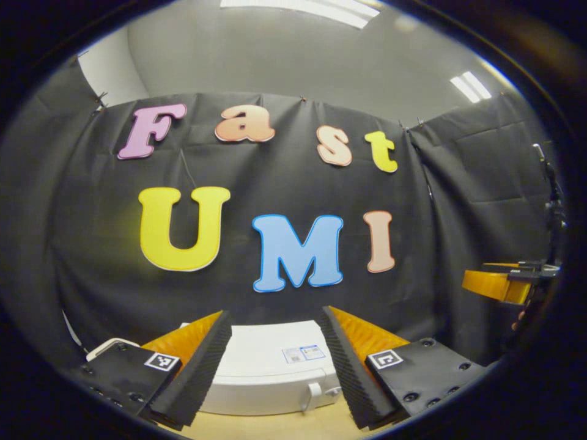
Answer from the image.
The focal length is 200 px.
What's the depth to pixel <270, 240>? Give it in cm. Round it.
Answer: 68
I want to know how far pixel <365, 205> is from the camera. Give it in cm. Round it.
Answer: 86
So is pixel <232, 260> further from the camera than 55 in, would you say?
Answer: no
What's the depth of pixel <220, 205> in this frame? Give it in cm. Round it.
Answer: 65
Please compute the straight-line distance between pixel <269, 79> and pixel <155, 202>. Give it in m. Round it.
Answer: 1.92
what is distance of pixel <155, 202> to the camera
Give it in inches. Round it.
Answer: 22
